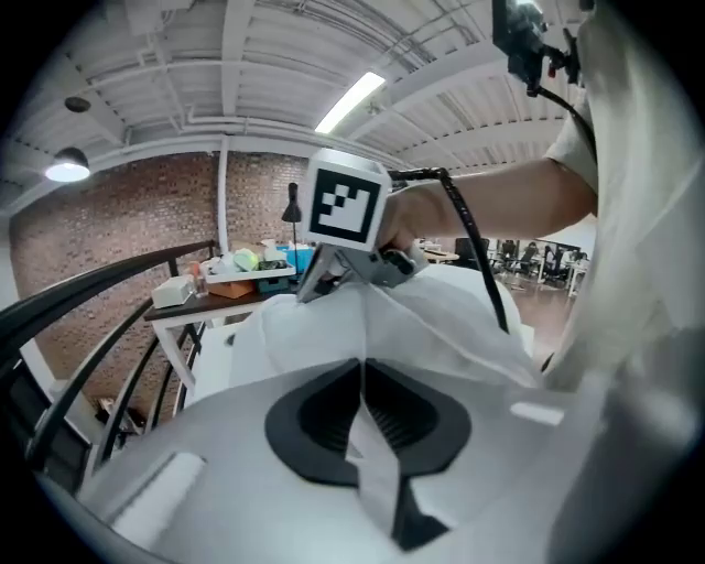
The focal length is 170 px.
Q1. how far is the spot at pixel (306, 130) from the marker cube seen at (346, 205) in real life
A1. 9.5 ft

Q2. quick check: the marker cube seen at (346, 205) or the spot at pixel (402, 133) closer to cam?
A2. the marker cube seen at (346, 205)

Q3. distance camera the spot at pixel (306, 130)
A3. 6.4 ft

Q4. At what distance from the camera does the spot at pixel (257, 194) appear?
A4. 7.4 ft

Q5. Has the spot at pixel (336, 163) got more than 0.14 ft of space between it and the camera? Yes or no?
A5. yes

Q6. How far is the spot at pixel (259, 179) from where the picture was taken?
A6. 7.2 ft

Q7. I want the one farther from the camera, the spot at pixel (295, 186) or the spot at pixel (218, 209).
A7. the spot at pixel (218, 209)

Q8. How far do you reckon the spot at pixel (336, 163) is from the spot at pixel (257, 194)?
A8. 9.6 ft

